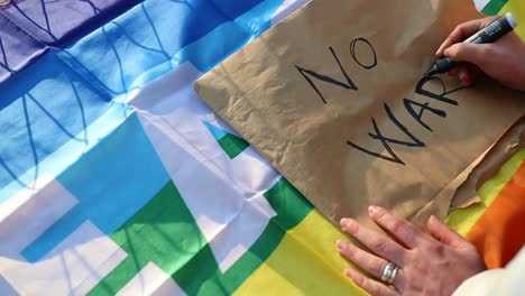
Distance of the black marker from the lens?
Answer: Its depth is about 1035 millimetres.
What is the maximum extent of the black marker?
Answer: Approximately 130 millimetres.
